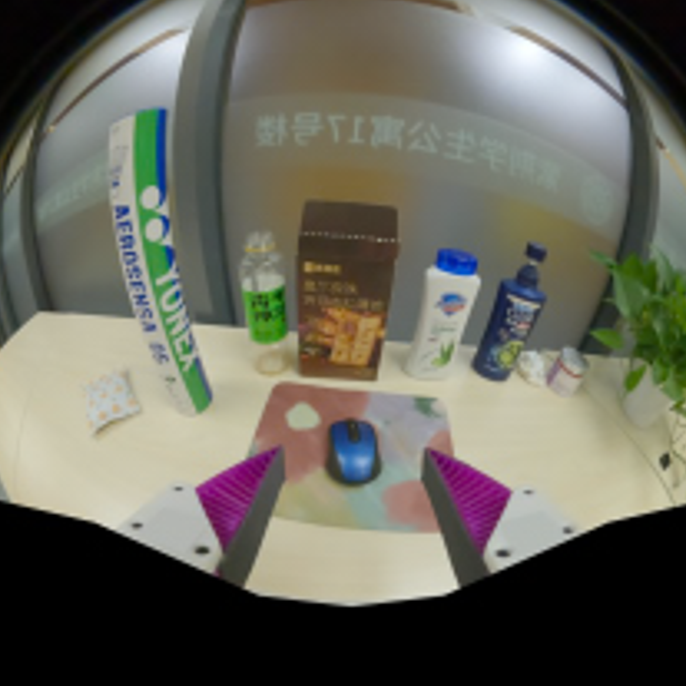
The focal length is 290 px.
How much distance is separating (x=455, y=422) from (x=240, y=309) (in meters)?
0.518

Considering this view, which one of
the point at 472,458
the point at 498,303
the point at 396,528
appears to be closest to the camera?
the point at 396,528

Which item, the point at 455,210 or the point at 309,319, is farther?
the point at 455,210

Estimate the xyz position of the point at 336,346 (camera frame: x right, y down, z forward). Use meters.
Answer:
(-0.009, 0.004, 0.409)

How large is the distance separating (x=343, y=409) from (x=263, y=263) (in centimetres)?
22.3

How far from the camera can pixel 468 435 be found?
1.204ft

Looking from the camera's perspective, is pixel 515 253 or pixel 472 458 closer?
pixel 472 458

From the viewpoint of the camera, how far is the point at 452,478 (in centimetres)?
12.0

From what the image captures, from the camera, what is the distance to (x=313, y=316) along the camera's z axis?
1.247 feet

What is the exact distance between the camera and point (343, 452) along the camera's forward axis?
12.08 inches

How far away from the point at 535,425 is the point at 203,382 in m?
0.510

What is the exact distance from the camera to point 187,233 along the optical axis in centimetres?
46.5

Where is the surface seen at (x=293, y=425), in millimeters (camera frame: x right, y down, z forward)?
(-66, 109, 369)

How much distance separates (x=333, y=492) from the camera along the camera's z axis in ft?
0.968

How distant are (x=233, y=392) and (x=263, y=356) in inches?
2.85

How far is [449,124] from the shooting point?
375 mm

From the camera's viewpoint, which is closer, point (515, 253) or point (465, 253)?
point (465, 253)

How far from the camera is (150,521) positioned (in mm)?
67

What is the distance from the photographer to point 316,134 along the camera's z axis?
0.413 m

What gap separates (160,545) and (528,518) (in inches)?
4.83

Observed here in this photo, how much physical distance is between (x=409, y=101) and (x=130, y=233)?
471 mm

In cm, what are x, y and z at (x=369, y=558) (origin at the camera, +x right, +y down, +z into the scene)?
(2.5, 21.9, 23.4)

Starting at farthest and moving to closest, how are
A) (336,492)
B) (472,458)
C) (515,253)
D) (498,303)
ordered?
(515,253) > (498,303) > (472,458) > (336,492)
